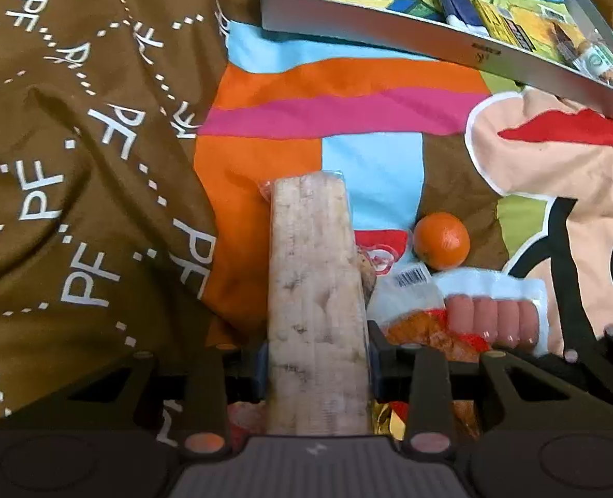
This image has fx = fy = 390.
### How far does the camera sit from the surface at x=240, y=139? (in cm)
21.5

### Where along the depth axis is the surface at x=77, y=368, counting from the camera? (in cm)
13.5

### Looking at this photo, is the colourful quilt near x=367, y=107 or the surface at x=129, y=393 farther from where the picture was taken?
colourful quilt near x=367, y=107

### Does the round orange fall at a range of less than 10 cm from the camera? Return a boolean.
false

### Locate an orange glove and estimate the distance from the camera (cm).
not in this picture

